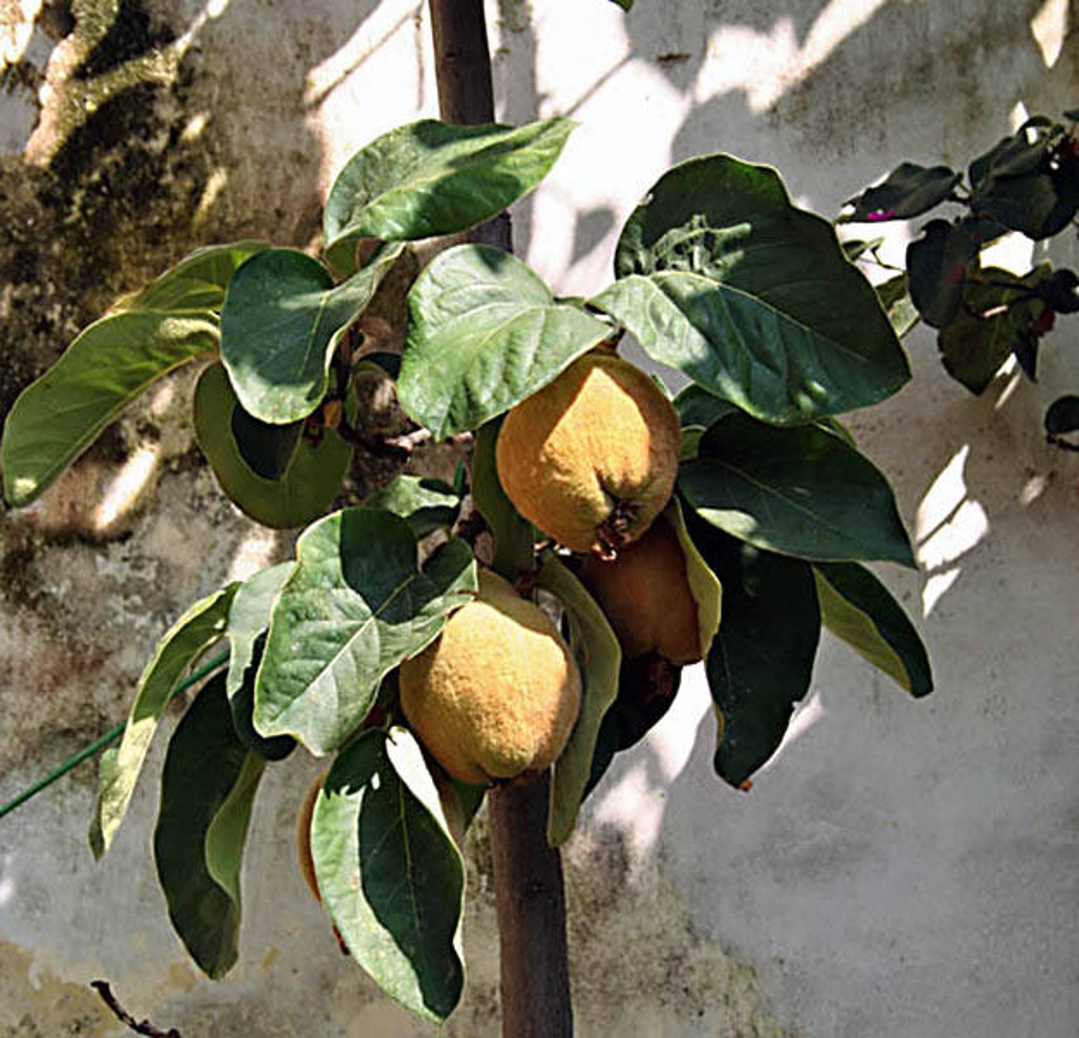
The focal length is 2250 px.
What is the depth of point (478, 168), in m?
0.963
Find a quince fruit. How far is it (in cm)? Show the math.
Pixel: (493, 689)
Opposite edges: (476, 782), (512, 587)
Apparent size = √((512 − 476)² + (782 − 587)²) = 198 px
Real size ≈ 8.3 cm
Depth = focal length × real size ÷ apparent size = 2250 × 8.3 ÷ 198 = 94.3 cm
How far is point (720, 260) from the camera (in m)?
0.986
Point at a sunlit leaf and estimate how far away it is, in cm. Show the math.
Pixel: (153, 710)
Opposite edges: (90, 845), (229, 585)
Apparent size = √((229 − 90)² + (845 − 585)²) = 295 px
Real size ≈ 12.8 cm
Depth = focal length × real size ÷ apparent size = 2250 × 12.8 ÷ 295 = 97.6 cm
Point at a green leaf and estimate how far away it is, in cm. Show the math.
Pixel: (753, 294)
Opposite edges: (638, 208), (881, 398)
Apparent size = √((881 − 638)² + (398 − 208)²) = 308 px
Real size ≈ 13.2 cm
Depth = focal length × real size ÷ apparent size = 2250 × 13.2 ÷ 308 = 96.4 cm
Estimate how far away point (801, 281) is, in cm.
96.6
